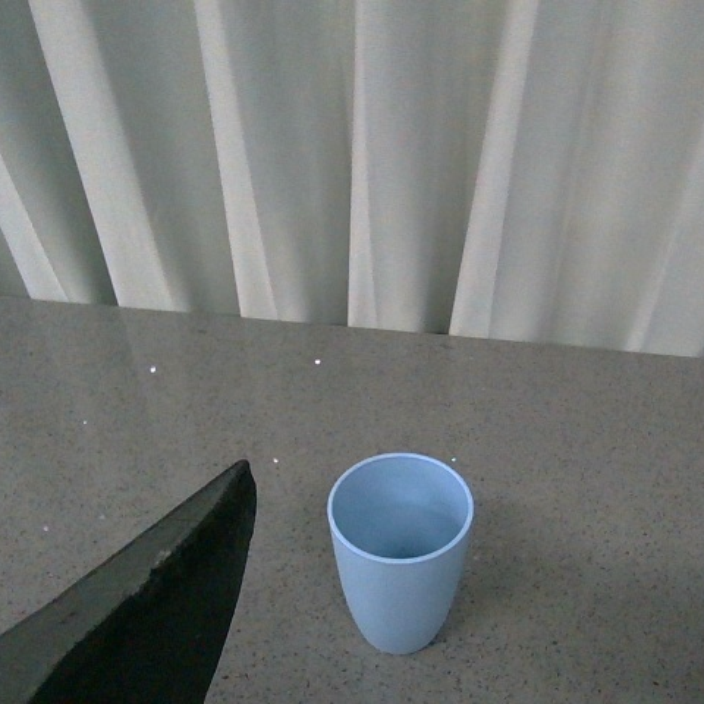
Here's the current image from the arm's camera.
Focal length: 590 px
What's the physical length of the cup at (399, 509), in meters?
0.117 meters.
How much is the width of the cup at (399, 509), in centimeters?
6.8 centimeters.
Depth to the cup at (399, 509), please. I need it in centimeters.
36.8 centimeters.
